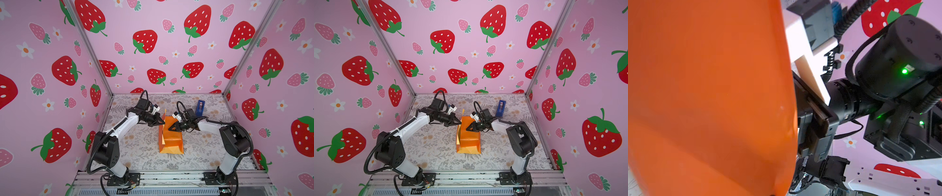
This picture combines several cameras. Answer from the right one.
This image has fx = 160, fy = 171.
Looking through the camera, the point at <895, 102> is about 16.6 cm away.
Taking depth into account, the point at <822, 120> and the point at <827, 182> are 38.7 cm apart.
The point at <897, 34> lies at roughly 14.3 cm from the camera.
